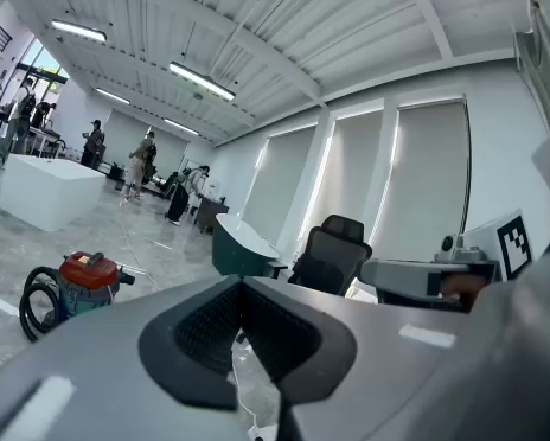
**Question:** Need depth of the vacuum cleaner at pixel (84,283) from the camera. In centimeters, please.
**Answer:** 50.7cm.

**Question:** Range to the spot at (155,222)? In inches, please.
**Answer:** 116.4in.

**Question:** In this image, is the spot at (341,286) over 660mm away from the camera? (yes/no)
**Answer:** Yes.

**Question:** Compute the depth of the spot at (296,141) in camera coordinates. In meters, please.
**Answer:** 3.016m.

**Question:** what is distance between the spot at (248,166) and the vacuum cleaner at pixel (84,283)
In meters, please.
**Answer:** 3.899m.

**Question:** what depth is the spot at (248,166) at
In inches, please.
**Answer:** 159.6in.

